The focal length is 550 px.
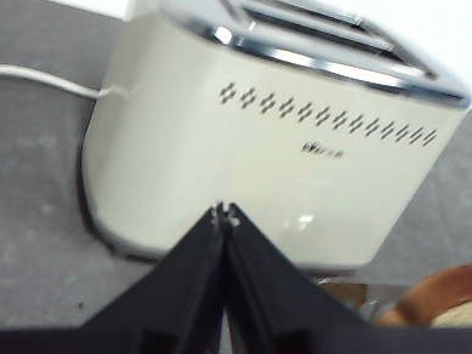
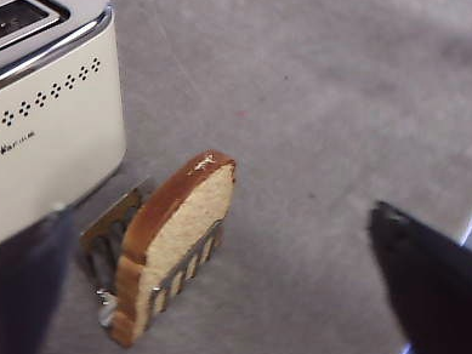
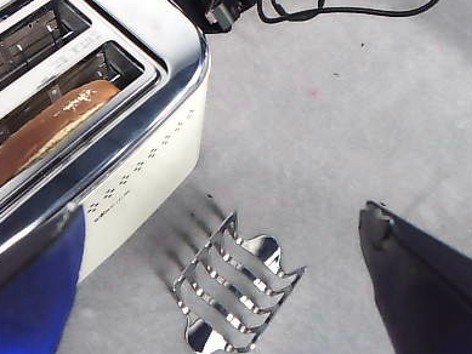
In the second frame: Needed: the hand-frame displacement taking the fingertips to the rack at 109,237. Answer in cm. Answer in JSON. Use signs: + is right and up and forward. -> {"right_cm": -9.8, "up_cm": -19.7, "forward_cm": 29.2}
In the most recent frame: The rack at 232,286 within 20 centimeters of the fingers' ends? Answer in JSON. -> {"answer": false}
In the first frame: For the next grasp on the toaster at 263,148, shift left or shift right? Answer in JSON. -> {"answer": "right"}
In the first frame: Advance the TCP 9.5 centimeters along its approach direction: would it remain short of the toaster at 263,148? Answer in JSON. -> {"answer": true}
